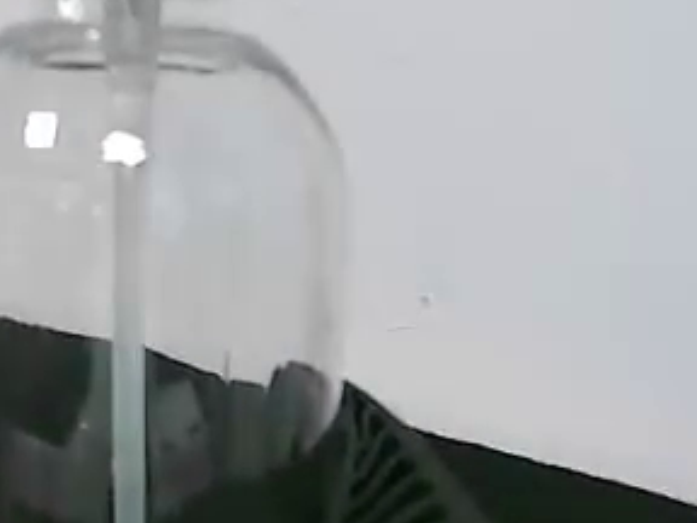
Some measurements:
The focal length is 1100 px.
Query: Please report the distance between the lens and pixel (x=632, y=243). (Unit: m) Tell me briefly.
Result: Pixel (x=632, y=243) lies at roughly 0.252 metres from the camera.
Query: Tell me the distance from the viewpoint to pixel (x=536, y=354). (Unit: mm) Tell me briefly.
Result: In this image, the depth of pixel (x=536, y=354) is roughly 260 millimetres.
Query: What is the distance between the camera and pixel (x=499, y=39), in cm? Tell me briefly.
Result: The camera is separated from pixel (x=499, y=39) by 25.3 centimetres.
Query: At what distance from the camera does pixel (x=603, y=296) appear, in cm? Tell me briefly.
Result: The distance between the lens and pixel (x=603, y=296) is 25.5 centimetres.
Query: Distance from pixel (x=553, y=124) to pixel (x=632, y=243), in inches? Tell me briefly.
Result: A straight line from pixel (x=632, y=243) to pixel (x=553, y=124) would be 1.2 inches long.
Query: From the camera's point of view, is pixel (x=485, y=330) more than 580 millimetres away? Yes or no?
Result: No
